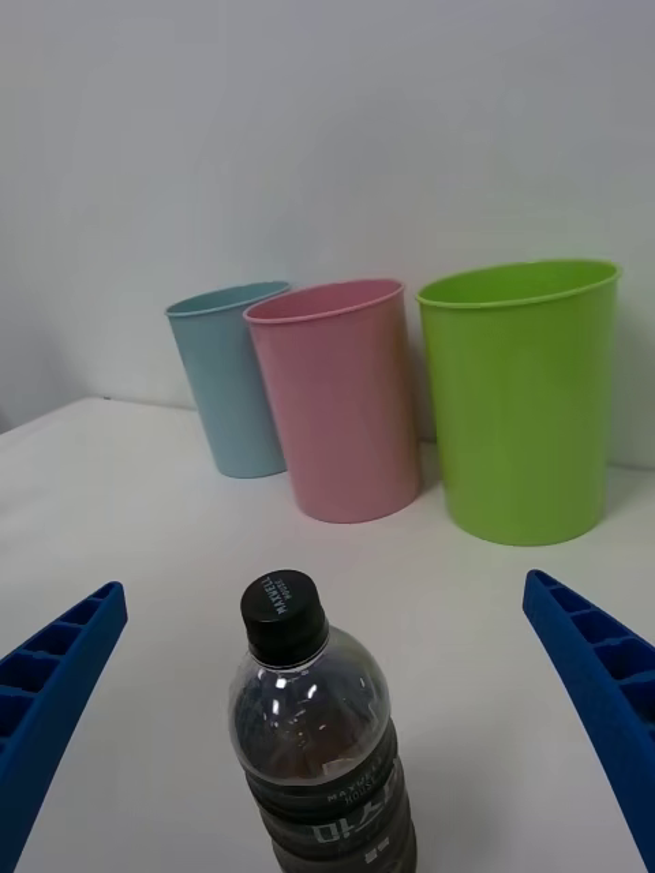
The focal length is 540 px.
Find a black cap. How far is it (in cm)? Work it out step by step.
Location: (283, 614)
Edge pixels: (272, 572), (296, 664)
Apparent size = sqrt((296 - 272)^2 + (664 - 572)^2) = 95 px
Real size ≈ 3.6 cm
Distance = focal length * real size / apparent size = 540 * 3.6 / 95 = 20.5 cm
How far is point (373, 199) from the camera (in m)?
0.596
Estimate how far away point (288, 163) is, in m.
0.637
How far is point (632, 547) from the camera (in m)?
0.454
